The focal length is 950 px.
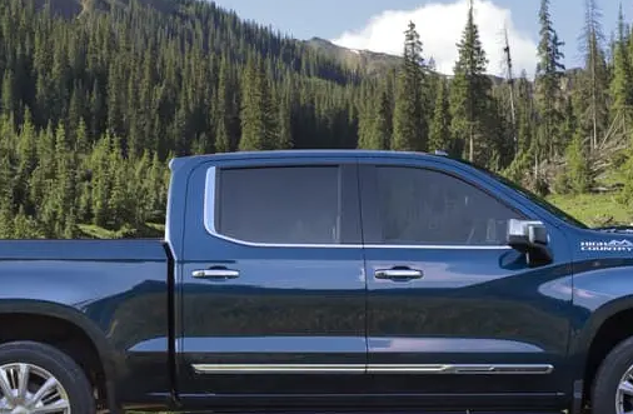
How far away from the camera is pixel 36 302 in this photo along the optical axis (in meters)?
5.72

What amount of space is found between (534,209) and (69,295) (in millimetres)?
2965

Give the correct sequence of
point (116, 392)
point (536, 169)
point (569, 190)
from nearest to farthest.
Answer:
point (116, 392) → point (569, 190) → point (536, 169)

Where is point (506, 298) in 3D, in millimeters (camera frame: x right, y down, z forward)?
(1173, 568, 5818)

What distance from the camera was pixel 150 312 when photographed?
5.76 metres

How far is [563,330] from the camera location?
19.1ft

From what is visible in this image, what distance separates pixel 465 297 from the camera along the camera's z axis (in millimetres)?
5793

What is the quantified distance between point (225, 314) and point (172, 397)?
619 mm

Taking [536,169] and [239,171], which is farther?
[536,169]

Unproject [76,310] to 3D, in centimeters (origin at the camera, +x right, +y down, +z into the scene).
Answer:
(-145, 63, 572)

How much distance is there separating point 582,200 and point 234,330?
2118 inches

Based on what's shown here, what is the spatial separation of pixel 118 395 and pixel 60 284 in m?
0.77

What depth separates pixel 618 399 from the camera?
18.9 ft

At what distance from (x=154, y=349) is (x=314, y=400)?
3.39 feet

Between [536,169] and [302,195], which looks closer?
[302,195]

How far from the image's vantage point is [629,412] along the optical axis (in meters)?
5.78

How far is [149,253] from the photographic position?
230 inches

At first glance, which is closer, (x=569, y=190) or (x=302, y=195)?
(x=302, y=195)

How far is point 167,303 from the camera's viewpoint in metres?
5.77

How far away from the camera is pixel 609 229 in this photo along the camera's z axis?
19.8 ft

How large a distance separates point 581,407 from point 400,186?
1.79 metres

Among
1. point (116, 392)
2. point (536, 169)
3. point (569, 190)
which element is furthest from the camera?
point (536, 169)

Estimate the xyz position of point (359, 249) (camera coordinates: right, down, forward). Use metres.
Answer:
(0.27, 0.27, 5.87)
